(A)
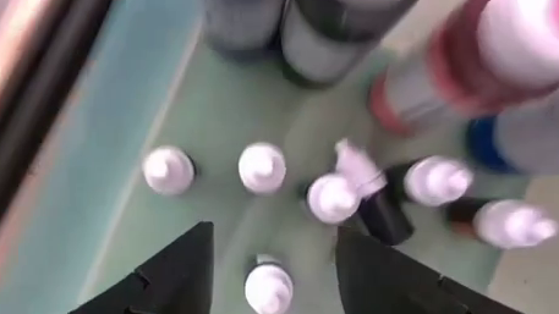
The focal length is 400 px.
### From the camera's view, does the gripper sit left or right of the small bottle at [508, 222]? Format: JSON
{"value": "left"}

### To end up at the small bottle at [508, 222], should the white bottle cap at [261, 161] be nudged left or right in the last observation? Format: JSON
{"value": "right"}

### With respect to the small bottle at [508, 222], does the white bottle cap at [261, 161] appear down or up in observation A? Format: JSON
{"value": "up"}

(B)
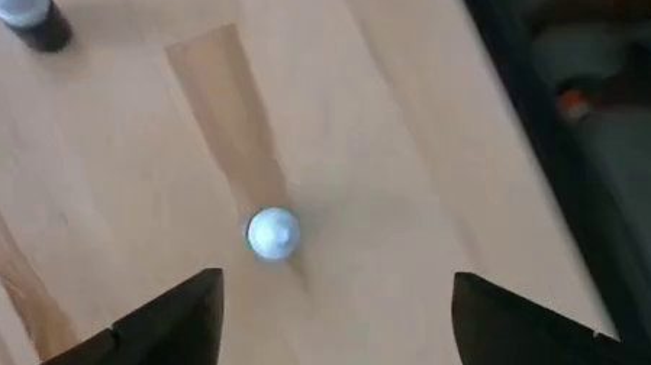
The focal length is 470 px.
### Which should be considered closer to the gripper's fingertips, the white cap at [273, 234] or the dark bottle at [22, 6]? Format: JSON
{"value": "white cap"}

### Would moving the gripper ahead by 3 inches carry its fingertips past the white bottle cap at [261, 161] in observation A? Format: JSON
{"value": true}

